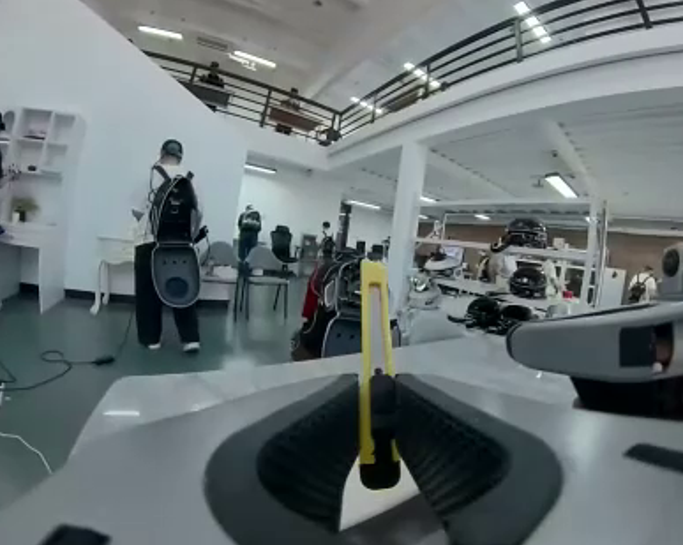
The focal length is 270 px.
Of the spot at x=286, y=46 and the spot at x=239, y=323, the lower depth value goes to the spot at x=239, y=323.
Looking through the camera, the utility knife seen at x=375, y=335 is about 0.12 m away.
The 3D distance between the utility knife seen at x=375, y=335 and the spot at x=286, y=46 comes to 6.40 m.
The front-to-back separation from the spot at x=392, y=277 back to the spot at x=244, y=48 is 1.00 m.
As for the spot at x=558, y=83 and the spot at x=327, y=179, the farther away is the spot at x=327, y=179.
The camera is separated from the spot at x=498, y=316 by 2.19 m.
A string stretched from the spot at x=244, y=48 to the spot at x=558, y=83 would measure 5.64 m.
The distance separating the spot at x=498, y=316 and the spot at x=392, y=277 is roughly 1.39 m.
